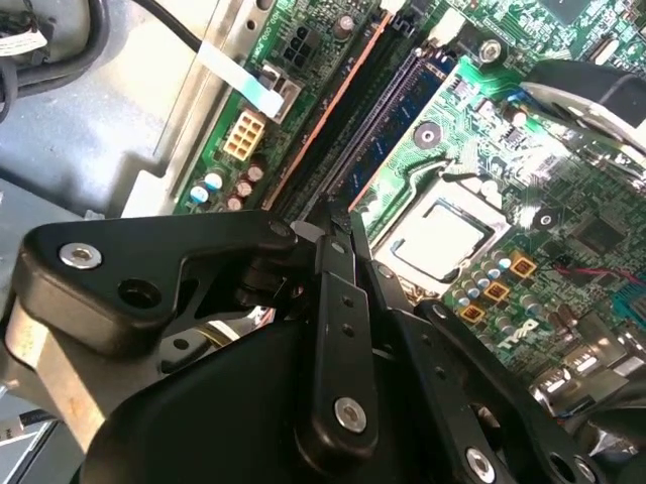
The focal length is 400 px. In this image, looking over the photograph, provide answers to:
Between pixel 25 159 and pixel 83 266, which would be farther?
pixel 25 159

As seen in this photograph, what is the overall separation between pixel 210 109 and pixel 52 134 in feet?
0.268

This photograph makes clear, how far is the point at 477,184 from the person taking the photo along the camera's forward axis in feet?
0.599

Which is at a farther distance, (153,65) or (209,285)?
(153,65)

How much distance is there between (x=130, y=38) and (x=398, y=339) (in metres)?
0.168

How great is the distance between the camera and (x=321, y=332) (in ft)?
0.257

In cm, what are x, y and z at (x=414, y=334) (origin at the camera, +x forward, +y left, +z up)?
(9.2, -2.1, -2.1)

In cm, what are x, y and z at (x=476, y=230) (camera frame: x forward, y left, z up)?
(19.2, -7.5, 0.5)

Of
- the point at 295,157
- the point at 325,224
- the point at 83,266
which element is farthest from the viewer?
the point at 295,157

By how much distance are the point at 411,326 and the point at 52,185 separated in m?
0.201

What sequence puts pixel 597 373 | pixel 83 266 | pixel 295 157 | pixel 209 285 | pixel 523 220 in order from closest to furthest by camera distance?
pixel 83 266 → pixel 209 285 → pixel 295 157 → pixel 523 220 → pixel 597 373

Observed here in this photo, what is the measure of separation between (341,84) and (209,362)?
0.342 ft

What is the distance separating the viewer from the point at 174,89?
0.592ft

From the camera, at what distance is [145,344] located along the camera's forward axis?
0.223ft

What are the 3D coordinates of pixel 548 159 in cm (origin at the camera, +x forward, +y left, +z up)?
(17.8, -10.2, 3.7)

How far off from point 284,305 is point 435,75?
104mm

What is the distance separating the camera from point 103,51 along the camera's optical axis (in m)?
0.173

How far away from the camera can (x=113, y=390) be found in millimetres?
63

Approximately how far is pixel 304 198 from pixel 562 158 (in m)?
0.117

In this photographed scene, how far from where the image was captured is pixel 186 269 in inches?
3.33

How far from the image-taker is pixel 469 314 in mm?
218

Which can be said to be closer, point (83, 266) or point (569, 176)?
point (83, 266)

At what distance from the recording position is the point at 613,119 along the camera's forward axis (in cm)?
10.3
